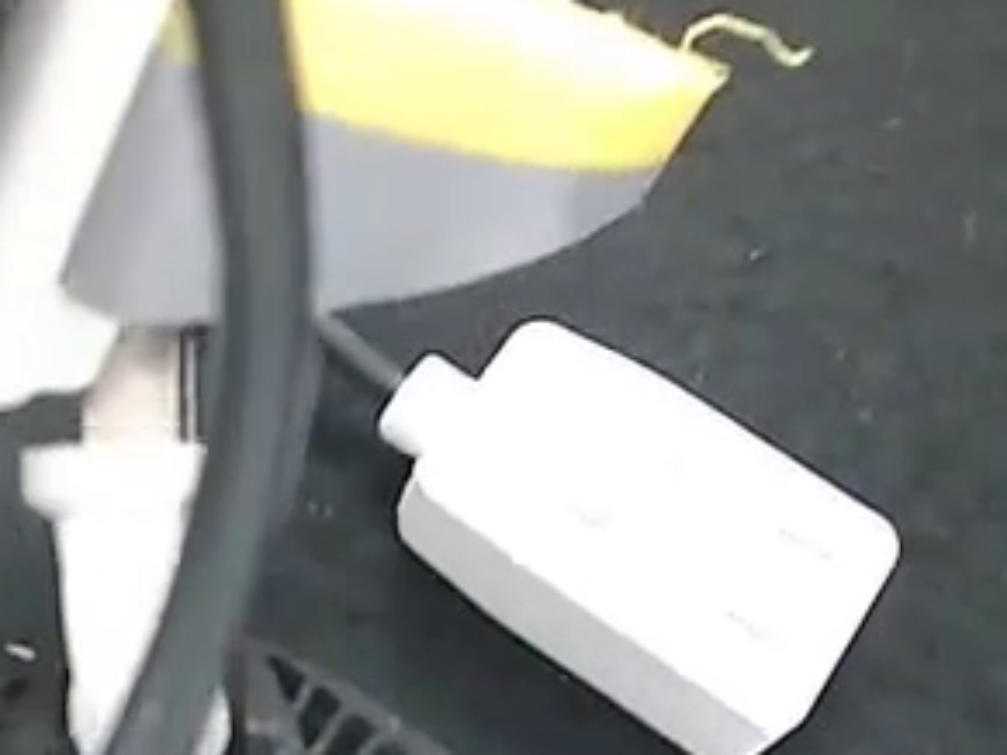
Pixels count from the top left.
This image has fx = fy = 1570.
Tip to tip, the white plug near <673, 559> measures about 5 cm.
The true width of the white plug near <673, 559> is 3 cm.
